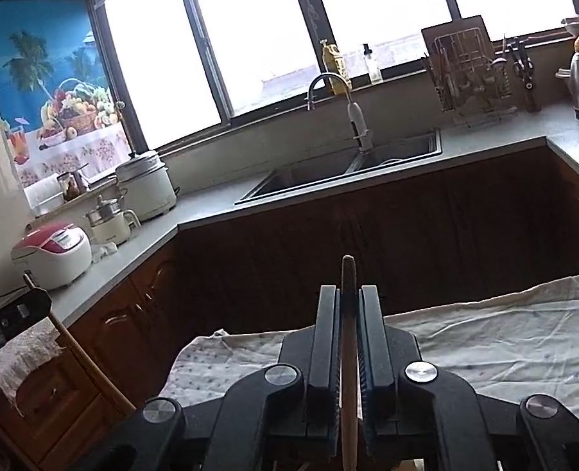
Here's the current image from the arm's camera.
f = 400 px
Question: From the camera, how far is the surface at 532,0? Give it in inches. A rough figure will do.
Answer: 53 in

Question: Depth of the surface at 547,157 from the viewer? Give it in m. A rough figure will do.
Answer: 1.02 m

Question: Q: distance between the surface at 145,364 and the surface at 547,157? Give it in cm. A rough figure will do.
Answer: 153 cm

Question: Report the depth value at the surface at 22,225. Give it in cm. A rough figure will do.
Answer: 147 cm

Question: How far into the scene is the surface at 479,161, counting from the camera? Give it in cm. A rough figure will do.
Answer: 112 cm

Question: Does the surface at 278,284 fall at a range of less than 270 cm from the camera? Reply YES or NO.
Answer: YES

